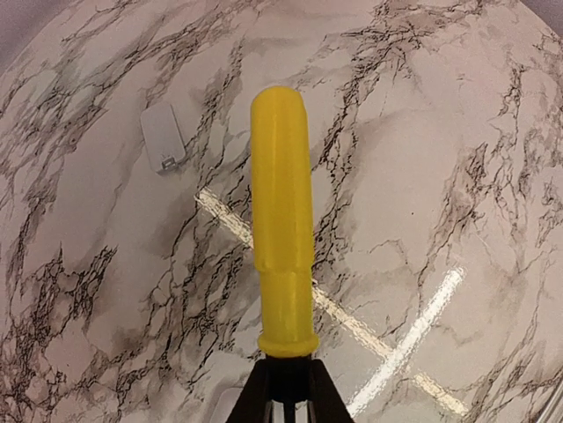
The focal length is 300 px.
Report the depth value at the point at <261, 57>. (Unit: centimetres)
22.0 cm
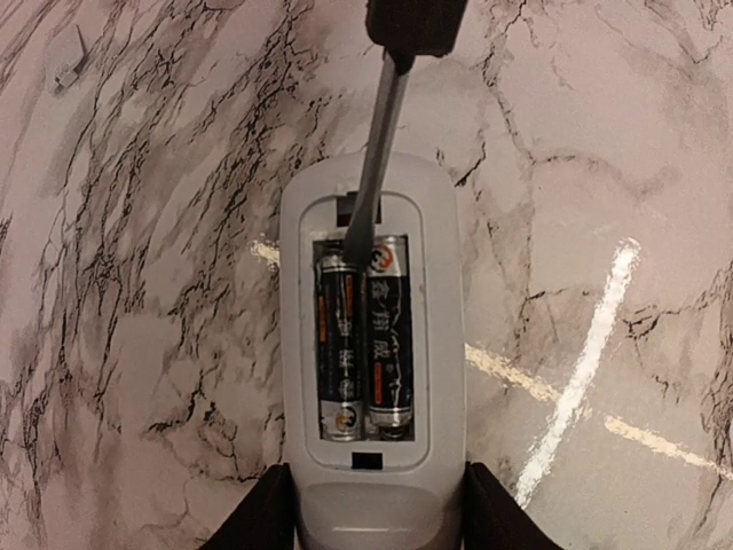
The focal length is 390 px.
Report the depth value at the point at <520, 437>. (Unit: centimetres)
9.5 cm
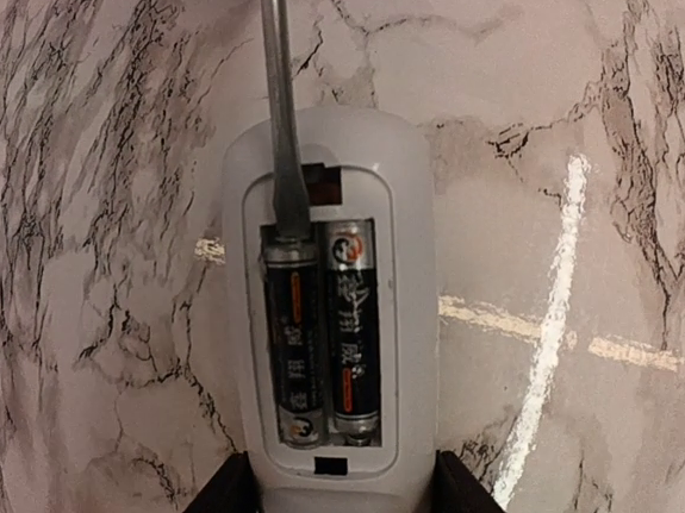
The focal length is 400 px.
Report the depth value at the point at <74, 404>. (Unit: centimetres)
11.7 cm
